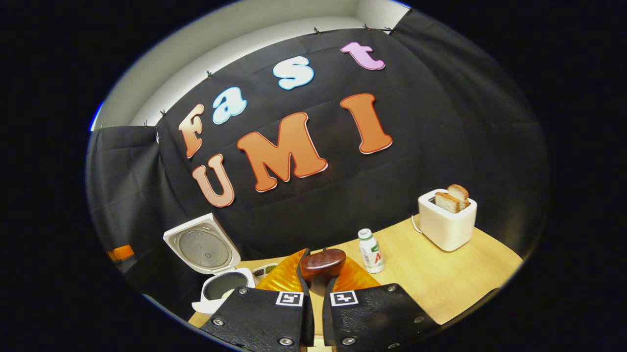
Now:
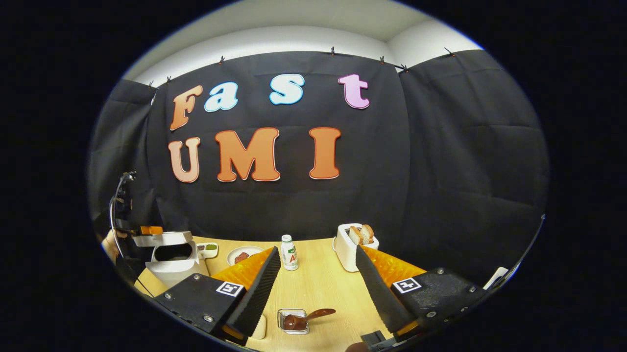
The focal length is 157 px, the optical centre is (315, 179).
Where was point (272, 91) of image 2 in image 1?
[279, 78]
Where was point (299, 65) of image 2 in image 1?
[292, 50]
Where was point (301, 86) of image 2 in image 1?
[307, 65]
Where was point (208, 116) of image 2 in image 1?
[222, 128]
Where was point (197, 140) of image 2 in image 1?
[219, 156]
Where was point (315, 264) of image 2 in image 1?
[404, 256]
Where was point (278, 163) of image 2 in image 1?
[319, 148]
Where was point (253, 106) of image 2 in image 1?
[266, 100]
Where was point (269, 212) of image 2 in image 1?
[330, 210]
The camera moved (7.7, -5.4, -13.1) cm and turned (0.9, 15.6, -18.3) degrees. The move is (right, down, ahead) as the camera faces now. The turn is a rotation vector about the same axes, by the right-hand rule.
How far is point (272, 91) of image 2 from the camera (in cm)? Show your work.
In image 1: (279, 78)
Lens distortion: too large to triangulate
Depth by eye ≈ 68.4 cm
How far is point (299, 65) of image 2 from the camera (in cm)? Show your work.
In image 1: (292, 50)
Lens distortion: too large to triangulate
Depth by eye ≈ 67.4 cm
